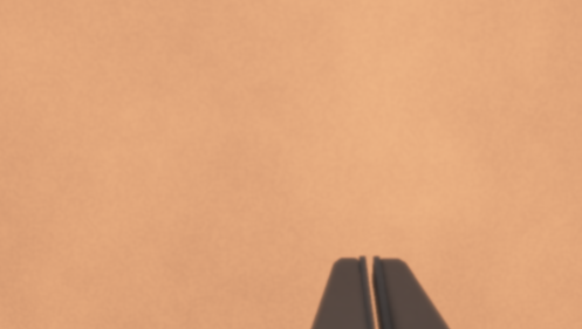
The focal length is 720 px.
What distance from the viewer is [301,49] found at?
12.5cm

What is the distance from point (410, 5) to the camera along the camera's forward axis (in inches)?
4.81

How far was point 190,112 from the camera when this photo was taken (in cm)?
12.8

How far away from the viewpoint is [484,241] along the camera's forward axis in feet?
0.43

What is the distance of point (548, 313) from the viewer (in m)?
0.13

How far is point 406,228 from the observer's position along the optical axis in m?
0.13

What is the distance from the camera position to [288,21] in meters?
0.12

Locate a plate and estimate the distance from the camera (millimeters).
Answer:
(287,110), 127 millimeters

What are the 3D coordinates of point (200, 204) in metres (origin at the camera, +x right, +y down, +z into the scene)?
(-0.016, 0.007, 0.132)

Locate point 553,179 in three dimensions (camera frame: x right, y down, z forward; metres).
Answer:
(0.047, 0.003, 0.128)

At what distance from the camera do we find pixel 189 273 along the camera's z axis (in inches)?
5.30

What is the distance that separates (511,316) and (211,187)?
6.1cm
